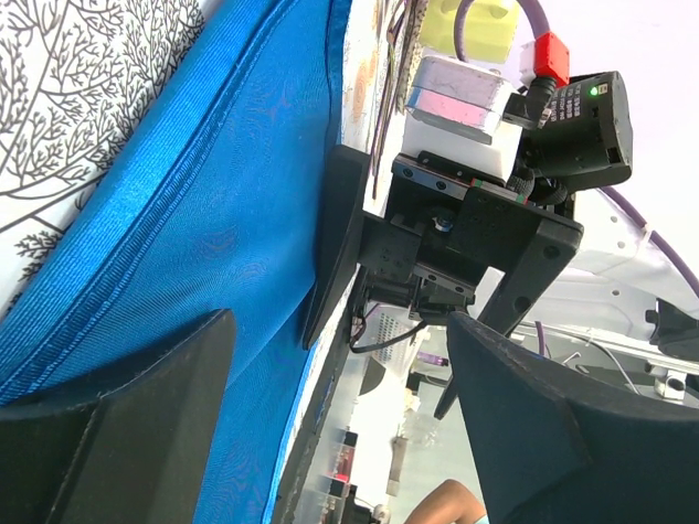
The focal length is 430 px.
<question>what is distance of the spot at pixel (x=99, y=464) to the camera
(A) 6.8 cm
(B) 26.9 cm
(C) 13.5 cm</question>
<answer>(A) 6.8 cm</answer>
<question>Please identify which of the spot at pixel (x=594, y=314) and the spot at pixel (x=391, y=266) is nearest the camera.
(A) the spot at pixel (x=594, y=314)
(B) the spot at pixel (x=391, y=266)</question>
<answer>(B) the spot at pixel (x=391, y=266)</answer>
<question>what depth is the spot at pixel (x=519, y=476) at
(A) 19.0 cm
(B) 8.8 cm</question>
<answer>(B) 8.8 cm</answer>
